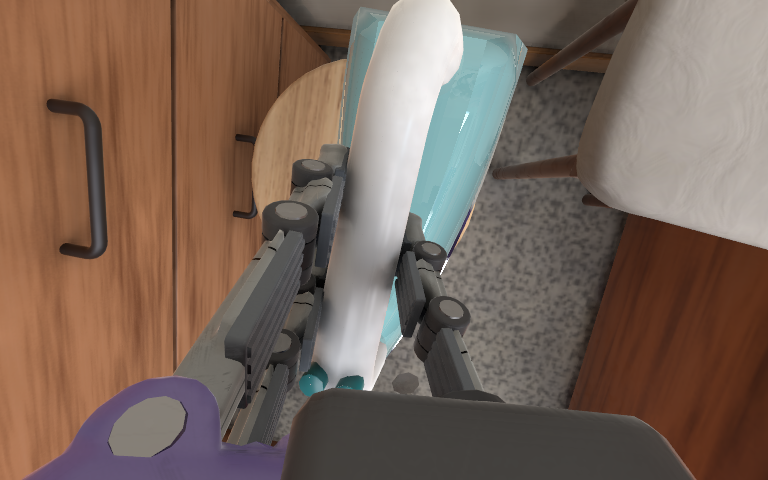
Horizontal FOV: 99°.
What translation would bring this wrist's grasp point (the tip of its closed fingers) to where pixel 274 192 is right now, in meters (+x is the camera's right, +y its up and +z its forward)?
(-0.135, 0.064, 0.274)

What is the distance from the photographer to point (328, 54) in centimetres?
80.9

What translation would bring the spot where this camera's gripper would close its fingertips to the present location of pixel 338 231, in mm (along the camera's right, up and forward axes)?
(-10, 5, -19)

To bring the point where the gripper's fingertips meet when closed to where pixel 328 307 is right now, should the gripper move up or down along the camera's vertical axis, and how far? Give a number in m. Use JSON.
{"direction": "down", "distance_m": 0.028}

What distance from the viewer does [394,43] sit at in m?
0.12

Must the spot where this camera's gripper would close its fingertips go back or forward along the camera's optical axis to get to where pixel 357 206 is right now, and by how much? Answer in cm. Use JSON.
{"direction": "back", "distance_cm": 2.8}

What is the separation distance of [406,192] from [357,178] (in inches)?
0.78

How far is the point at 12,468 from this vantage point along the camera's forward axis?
254 millimetres

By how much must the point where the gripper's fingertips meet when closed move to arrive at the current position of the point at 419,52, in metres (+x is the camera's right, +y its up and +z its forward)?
(0.021, 0.068, -0.038)

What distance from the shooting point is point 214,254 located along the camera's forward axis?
0.46 m

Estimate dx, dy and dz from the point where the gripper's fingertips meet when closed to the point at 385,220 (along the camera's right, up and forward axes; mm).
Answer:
(9, 9, -27)

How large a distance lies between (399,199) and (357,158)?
0.02 meters

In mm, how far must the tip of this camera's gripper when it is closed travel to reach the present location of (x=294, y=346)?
57

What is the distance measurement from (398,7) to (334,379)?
15.7cm

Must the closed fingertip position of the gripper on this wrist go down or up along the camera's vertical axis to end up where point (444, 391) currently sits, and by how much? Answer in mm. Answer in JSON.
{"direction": "down", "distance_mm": 43}

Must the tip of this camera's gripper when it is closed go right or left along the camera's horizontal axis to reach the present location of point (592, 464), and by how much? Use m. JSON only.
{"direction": "right", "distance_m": 0.023}

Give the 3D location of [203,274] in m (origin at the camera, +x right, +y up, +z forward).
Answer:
(-0.243, -0.047, 0.441)

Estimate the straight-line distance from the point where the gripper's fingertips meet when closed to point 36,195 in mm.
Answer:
263

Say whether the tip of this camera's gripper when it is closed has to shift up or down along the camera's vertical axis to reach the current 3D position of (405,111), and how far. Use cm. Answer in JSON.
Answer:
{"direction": "up", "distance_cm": 4.7}

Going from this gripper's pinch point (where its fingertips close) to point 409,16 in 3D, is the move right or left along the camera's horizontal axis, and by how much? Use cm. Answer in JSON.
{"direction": "right", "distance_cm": 1.8}
